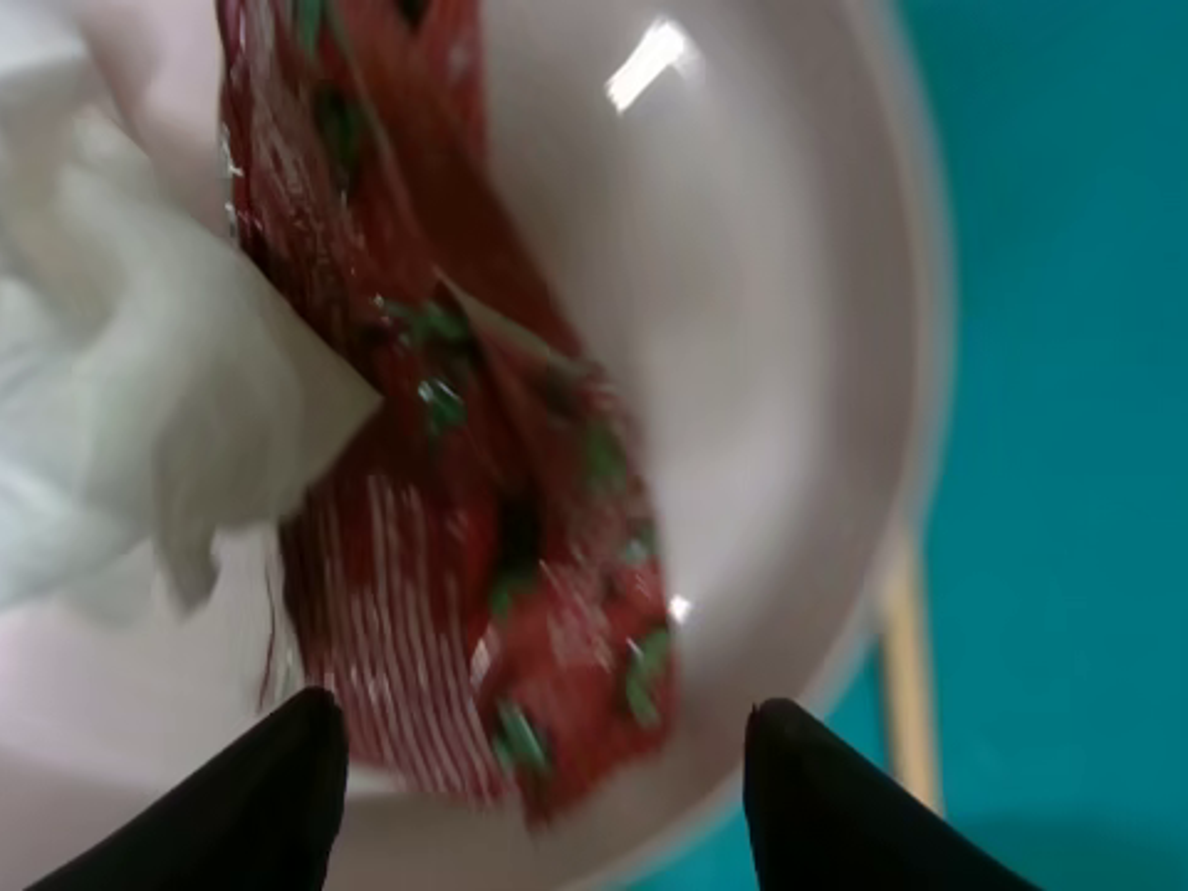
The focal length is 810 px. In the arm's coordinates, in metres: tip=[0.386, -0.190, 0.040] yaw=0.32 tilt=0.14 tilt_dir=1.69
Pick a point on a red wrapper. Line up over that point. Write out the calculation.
Red wrapper: at (478, 610)
Spot straight below the gripper: (540, 614)
Gap right in the picture: about -0.009 m
Gap up in the picture: about 0.001 m
Picture right, in the arm's axes = (cos(yaw), sin(yaw)) = (cos(0.32), sin(0.32)) = (0.949, 0.315)
Picture up, in the arm's axes = (-sin(yaw), cos(yaw)) = (-0.315, 0.949)
Move = gap right * picture right + gap up * picture up = -0.009 * (0.949, 0.315) + 0.001 * (-0.315, 0.949) = (-0.009, -0.002) m
Goal = tip + move = (0.386, -0.190) + (-0.009, -0.002) = (0.377, -0.192) m
Distance to move = sqrt((-0.009)^2 + (-0.002)^2) = 0.009 m
Lined up before the move (within 0.02 m)? 0.009 < 0.02, so yes
